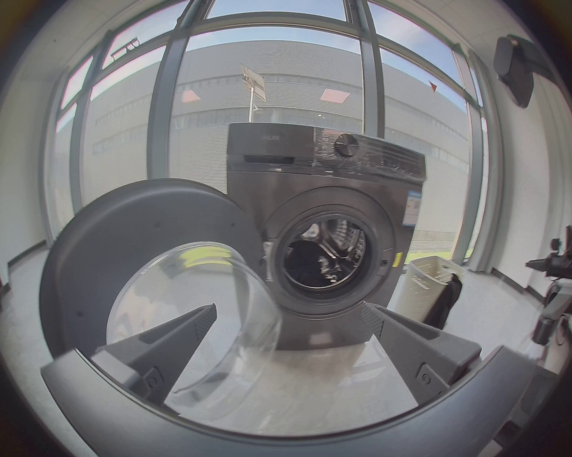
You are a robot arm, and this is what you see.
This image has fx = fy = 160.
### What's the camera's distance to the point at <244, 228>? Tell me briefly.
Close to 0.293 meters.

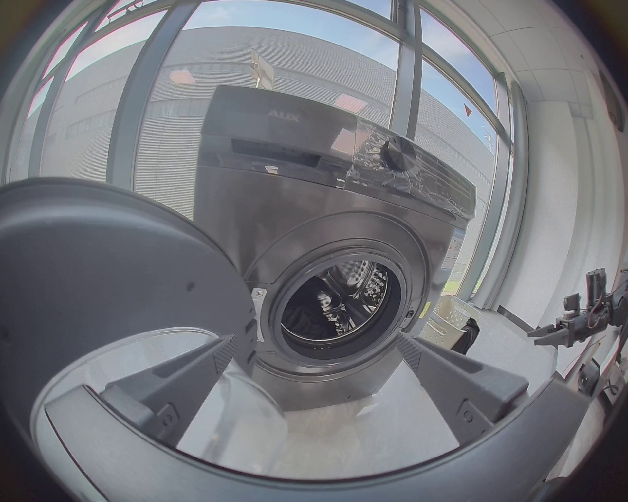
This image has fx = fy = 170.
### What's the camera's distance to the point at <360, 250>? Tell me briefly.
Close to 0.295 meters.

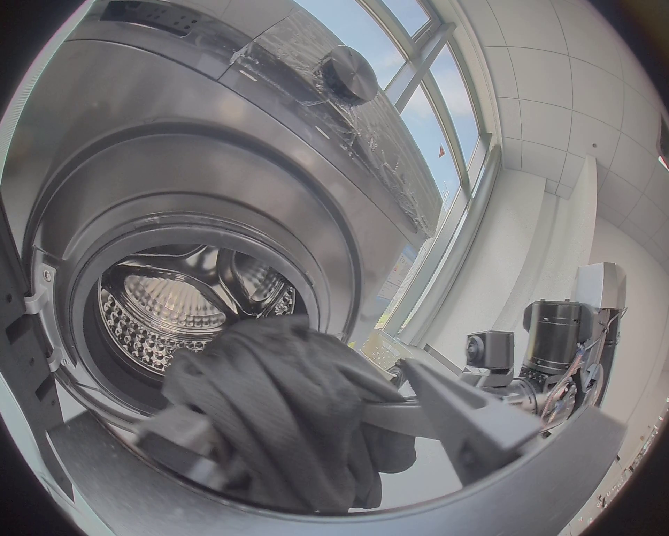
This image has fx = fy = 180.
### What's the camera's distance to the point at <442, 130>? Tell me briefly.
Close to 1.169 meters.

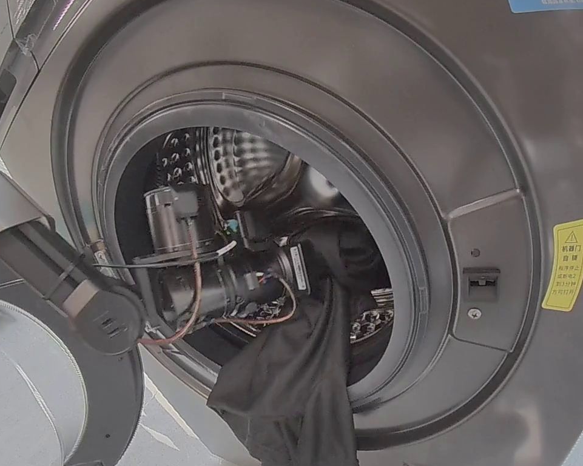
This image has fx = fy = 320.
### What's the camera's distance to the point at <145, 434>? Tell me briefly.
Close to 0.684 meters.

